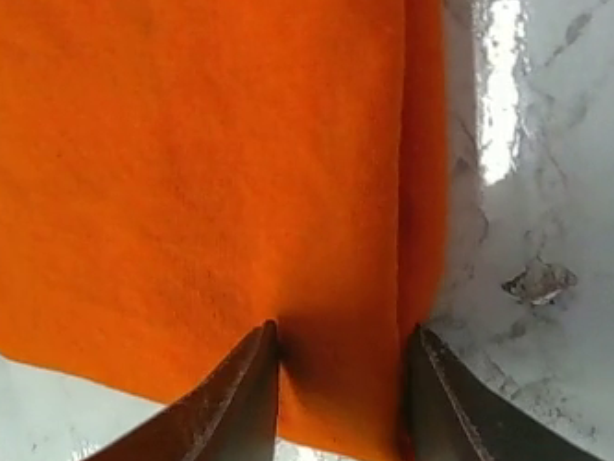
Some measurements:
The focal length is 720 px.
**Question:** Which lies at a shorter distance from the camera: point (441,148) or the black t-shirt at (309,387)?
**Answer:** not in the image

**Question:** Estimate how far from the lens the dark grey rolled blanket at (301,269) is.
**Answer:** no dark grey rolled blanket in view

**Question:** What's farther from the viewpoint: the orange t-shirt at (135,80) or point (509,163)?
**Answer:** the orange t-shirt at (135,80)

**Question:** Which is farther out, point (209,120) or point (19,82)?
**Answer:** point (19,82)

